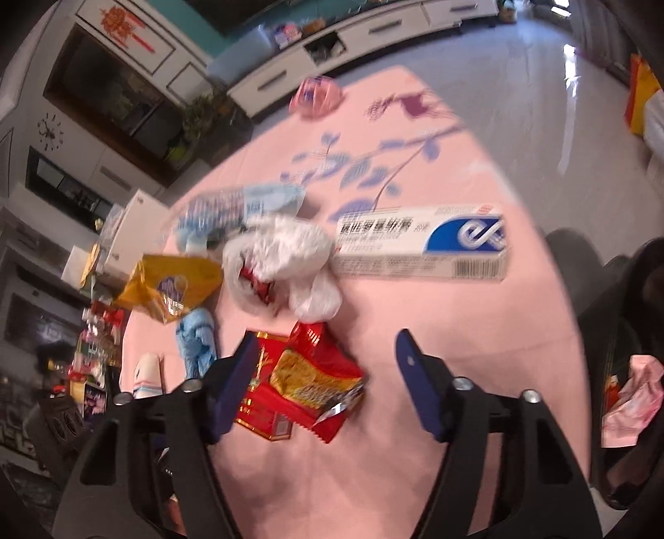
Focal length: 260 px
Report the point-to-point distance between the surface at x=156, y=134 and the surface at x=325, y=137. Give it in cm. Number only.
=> 325.7
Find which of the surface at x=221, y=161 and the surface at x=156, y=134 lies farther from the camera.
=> surface at x=156, y=134
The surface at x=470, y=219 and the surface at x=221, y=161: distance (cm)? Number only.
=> 187.4
